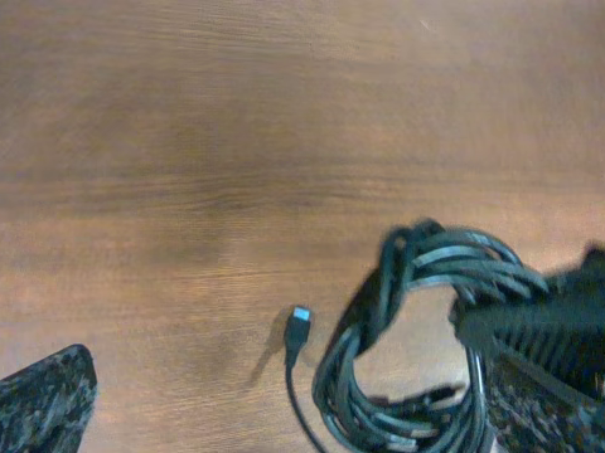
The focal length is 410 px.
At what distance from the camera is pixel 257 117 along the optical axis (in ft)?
1.347

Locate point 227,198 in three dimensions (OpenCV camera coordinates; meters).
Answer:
(-0.070, -0.026, 0.383)

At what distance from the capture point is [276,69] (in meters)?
0.429

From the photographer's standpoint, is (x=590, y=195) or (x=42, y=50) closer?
(x=42, y=50)

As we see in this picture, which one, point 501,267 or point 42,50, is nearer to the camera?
point 501,267

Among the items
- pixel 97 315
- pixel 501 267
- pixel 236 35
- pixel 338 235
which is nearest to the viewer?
pixel 501 267

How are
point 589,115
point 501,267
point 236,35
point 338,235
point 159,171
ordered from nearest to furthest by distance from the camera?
1. point 501,267
2. point 159,171
3. point 338,235
4. point 236,35
5. point 589,115

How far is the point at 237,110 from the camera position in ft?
1.336

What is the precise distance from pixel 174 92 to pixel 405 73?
0.255m

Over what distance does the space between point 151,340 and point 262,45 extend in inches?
12.29

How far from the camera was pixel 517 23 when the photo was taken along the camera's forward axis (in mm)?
528

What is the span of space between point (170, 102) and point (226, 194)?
0.106m

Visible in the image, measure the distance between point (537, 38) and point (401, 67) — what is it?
0.212m

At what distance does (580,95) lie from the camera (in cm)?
52.4

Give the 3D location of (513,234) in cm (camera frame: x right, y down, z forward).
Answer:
(23.2, 0.9, 44.9)

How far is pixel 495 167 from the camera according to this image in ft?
1.524

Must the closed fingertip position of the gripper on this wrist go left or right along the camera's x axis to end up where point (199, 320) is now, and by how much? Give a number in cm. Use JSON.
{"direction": "left", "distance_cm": 8.7}

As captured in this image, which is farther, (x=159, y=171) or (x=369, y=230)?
(x=369, y=230)

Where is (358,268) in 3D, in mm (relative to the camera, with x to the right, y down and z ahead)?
(54, 41, 398)

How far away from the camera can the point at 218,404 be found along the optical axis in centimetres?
34.0

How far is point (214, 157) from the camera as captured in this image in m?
0.390

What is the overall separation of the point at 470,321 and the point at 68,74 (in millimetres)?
396

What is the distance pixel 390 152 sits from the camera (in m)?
0.436

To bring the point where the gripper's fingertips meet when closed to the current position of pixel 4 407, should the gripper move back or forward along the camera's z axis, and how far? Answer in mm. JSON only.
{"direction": "back", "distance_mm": 30}

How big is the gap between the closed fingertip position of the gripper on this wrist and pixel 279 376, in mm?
279

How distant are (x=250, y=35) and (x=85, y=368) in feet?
1.354

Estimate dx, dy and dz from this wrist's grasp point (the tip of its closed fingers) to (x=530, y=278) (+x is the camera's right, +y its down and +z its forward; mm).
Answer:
(104, -10, 88)
